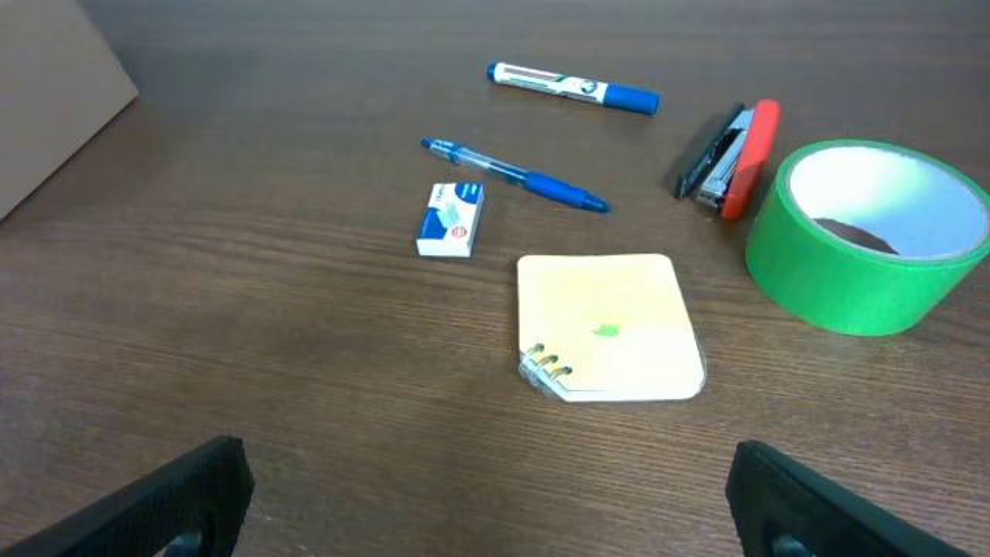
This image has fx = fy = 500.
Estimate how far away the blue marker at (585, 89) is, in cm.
40.6
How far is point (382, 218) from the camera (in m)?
0.322
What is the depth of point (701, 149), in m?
0.344
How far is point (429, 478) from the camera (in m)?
0.213
